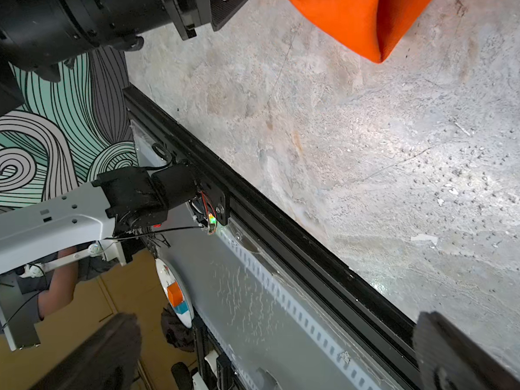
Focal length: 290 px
Query: What is the Euclidean distance from the gripper fingertips to the black rail @ (299, 239)?
Result: Approx. 261 millimeters.
